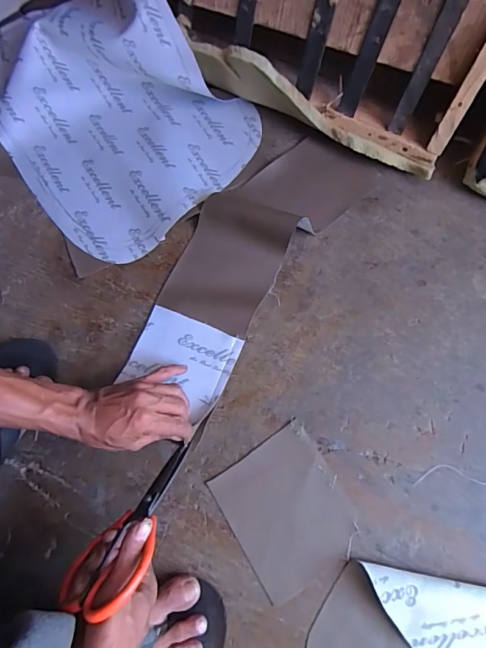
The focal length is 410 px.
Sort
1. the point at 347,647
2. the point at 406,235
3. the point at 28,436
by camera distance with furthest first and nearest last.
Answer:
the point at 406,235, the point at 28,436, the point at 347,647

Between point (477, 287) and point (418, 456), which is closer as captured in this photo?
point (418, 456)

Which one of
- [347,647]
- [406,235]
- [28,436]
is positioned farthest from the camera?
[406,235]

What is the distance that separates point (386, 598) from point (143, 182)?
63.2 cm

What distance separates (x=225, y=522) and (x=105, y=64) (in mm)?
722

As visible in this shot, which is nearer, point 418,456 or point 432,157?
point 418,456

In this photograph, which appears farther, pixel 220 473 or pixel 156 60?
pixel 156 60

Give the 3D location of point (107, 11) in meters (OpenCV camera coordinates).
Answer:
(-0.225, -0.519, 0.658)

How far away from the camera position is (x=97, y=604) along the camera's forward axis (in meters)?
0.382

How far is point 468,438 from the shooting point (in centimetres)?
54.5

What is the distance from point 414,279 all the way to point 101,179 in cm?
51.4

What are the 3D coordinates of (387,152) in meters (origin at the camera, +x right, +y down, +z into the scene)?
(0.222, -0.265, 0.631)

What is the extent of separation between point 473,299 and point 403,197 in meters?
0.185

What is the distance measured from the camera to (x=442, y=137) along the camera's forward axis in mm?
585

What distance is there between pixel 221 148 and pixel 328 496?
54.4 cm

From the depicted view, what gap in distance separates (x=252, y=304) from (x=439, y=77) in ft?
1.323

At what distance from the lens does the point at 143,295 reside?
607 mm

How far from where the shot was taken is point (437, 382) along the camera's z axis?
22.35 inches

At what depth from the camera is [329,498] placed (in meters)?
0.529

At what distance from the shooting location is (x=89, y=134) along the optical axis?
0.688 m

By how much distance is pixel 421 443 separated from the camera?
0.547 metres

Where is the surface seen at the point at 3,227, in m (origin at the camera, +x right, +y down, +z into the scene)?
(-0.383, -0.156, 0.648)

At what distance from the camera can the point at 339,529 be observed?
518 mm
